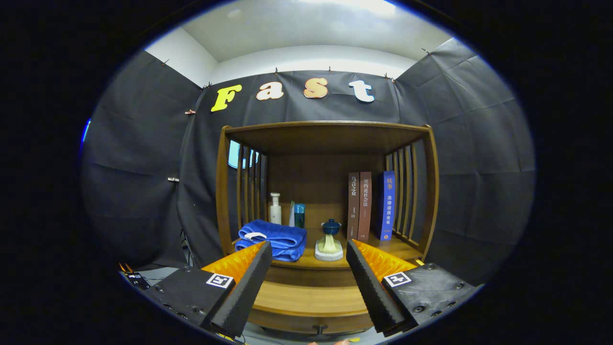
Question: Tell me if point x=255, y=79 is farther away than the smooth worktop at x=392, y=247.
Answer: yep

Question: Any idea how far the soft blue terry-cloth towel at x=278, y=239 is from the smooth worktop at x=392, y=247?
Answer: 33.9 cm

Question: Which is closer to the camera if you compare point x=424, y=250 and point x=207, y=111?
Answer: point x=424, y=250

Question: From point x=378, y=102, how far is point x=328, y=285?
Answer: 133.1 cm

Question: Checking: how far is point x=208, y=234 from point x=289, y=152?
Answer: 100.0 cm

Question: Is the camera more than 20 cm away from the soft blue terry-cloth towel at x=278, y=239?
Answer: yep

